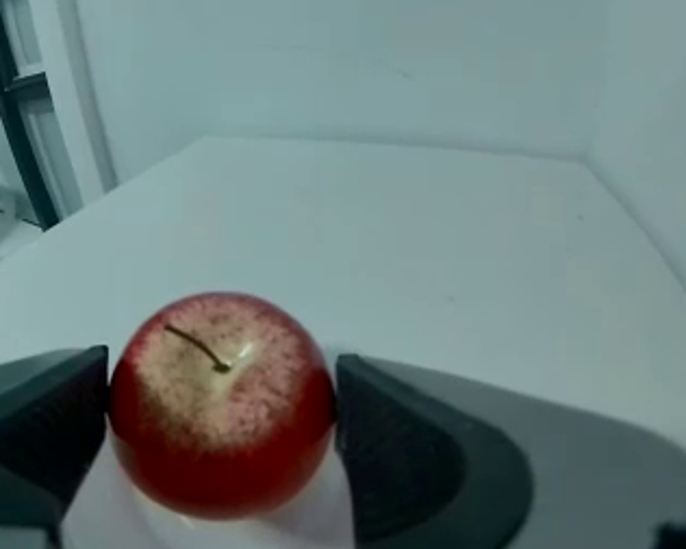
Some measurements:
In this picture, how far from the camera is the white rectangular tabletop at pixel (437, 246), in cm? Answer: 28.5 cm
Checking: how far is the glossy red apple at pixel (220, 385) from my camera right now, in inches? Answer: 3.0 in
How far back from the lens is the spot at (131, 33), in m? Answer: 0.404 m
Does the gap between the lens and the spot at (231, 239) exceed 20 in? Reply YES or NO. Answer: NO
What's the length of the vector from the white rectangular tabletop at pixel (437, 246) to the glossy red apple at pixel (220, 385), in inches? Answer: 9.4 in
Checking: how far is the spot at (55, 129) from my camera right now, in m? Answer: 0.925 m
